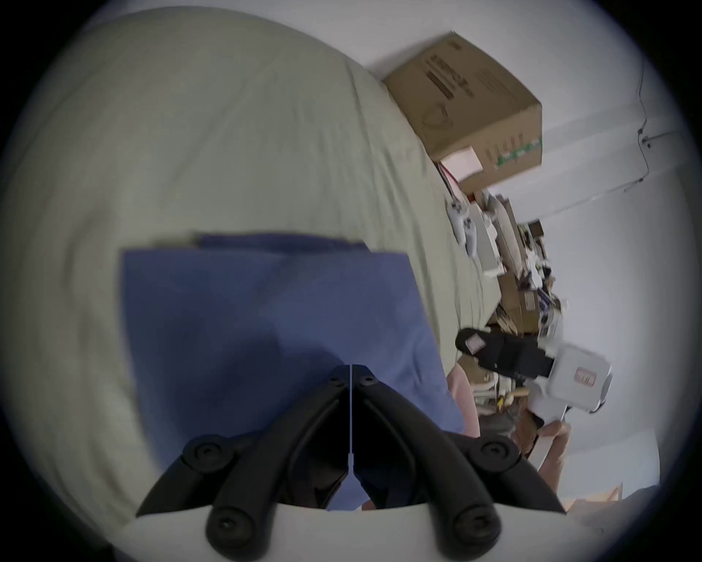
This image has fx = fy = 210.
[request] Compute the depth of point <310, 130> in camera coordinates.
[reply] Roughly 22.0 cm
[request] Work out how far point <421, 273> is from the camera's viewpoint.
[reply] Roughly 30.0 cm
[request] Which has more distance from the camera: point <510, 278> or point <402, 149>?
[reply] Point <510, 278>
